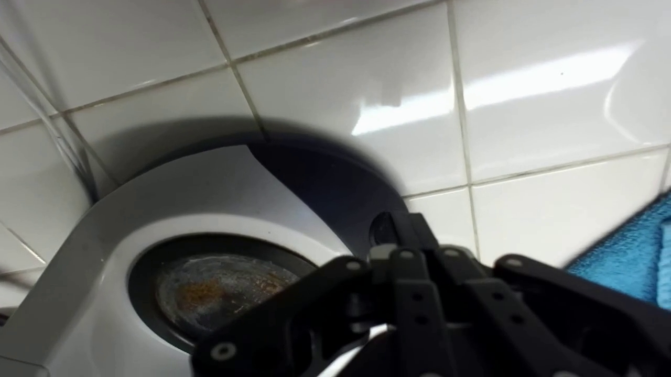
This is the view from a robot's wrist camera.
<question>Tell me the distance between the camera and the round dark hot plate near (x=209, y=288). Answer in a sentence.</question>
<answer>In camera coordinates, the round dark hot plate near (x=209, y=288) has a depth of 23 cm.</answer>
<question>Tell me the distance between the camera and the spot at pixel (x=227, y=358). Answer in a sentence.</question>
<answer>In camera coordinates, the spot at pixel (x=227, y=358) has a depth of 8 cm.</answer>
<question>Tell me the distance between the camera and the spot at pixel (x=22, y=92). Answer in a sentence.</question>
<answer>In camera coordinates, the spot at pixel (x=22, y=92) has a depth of 22 cm.</answer>
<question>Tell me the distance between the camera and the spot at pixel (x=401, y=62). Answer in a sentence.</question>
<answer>In camera coordinates, the spot at pixel (x=401, y=62) has a depth of 20 cm.</answer>
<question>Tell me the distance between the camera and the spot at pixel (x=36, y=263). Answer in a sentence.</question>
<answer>In camera coordinates, the spot at pixel (x=36, y=263) has a depth of 32 cm.</answer>
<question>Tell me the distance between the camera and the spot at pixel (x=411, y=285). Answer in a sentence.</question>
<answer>In camera coordinates, the spot at pixel (x=411, y=285) has a depth of 10 cm.</answer>
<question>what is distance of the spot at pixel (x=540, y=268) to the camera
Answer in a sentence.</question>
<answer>The distance from the camera to the spot at pixel (x=540, y=268) is 12 cm.</answer>
